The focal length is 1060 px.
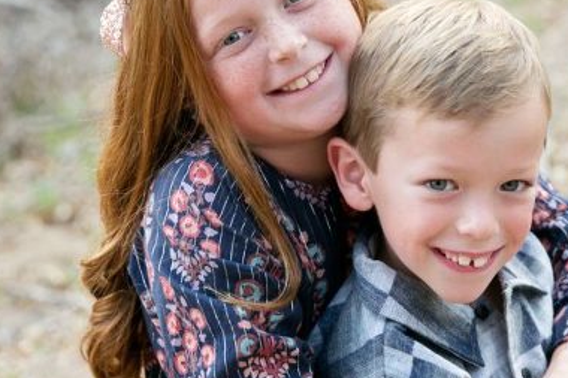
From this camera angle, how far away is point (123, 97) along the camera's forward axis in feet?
7.06

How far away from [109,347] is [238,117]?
0.56m

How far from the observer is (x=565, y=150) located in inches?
204

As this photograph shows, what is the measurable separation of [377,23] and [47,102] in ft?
17.4

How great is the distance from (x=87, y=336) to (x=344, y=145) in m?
0.69

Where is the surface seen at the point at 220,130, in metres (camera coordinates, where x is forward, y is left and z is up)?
(1.98, 0.12, 0.11)

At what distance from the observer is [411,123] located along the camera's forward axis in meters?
1.85

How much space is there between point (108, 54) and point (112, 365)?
545 cm

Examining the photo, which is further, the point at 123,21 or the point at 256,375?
the point at 123,21

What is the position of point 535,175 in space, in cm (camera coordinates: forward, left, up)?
(191, -46, 3)

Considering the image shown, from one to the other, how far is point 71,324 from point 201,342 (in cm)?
324

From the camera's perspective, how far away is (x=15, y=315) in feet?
16.6

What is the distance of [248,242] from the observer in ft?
6.29

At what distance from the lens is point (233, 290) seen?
1.86m

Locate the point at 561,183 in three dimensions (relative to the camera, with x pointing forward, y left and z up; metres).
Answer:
(4.94, -1.32, 0.03)

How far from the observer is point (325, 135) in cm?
212

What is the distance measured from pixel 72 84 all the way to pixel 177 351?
5444 mm

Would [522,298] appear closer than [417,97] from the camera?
No

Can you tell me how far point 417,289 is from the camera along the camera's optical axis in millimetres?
1960

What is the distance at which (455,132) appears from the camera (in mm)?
1812
